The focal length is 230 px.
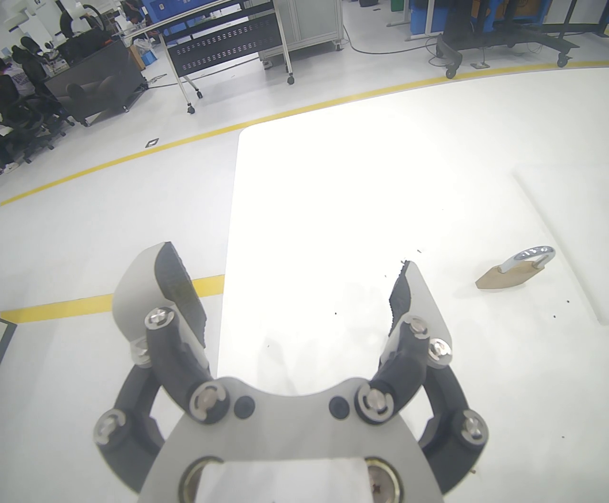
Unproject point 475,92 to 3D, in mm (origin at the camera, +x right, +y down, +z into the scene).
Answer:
(329, -291, 387)

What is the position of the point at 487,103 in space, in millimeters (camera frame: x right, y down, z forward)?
(331, -255, 364)

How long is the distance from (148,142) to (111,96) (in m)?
1.68

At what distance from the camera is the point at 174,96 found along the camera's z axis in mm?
2973

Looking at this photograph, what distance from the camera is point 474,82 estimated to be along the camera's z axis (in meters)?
0.40

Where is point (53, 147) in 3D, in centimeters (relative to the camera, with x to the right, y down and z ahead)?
(-367.2, -157.1, 315.3)

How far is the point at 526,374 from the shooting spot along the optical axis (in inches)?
6.75

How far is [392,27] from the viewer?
108.79 inches

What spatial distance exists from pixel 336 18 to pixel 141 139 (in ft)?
8.38

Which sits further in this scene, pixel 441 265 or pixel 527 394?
pixel 441 265

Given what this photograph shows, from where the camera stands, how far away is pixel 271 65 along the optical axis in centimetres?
276.5

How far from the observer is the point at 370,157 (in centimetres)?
34.2

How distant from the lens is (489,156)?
29.8 centimetres

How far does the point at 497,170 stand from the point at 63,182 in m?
3.57

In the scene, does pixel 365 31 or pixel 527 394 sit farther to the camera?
pixel 365 31

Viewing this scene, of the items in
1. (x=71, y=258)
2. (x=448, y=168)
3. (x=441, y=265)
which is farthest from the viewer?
(x=71, y=258)

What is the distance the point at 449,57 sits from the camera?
5.500ft

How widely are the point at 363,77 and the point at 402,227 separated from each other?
2472mm

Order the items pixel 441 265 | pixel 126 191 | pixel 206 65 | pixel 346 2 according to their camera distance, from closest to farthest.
pixel 441 265
pixel 126 191
pixel 206 65
pixel 346 2

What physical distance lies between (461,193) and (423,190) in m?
0.04

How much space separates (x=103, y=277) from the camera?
142.1cm

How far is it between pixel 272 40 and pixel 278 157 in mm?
2506

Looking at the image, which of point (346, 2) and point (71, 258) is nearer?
point (71, 258)
